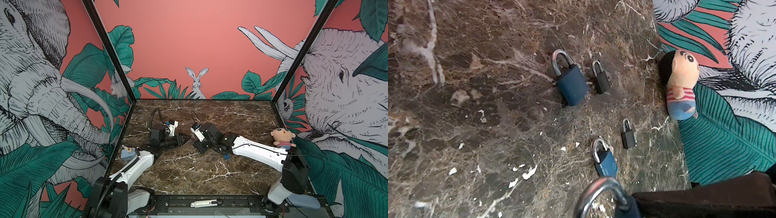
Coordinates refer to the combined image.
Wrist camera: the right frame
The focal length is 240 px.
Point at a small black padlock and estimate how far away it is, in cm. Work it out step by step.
Pixel: (602, 77)
Endpoints: (597, 60), (605, 93)
Apparent size = sqrt((605 - 597)**2 + (93 - 60)**2) = 34 px
True size ~ 5.4 cm
Distance from the camera = focal length * true size / apparent size = 240 * 5.4 / 34 = 38.1 cm
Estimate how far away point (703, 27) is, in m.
0.730
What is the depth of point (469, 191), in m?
0.206
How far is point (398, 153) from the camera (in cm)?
17.2
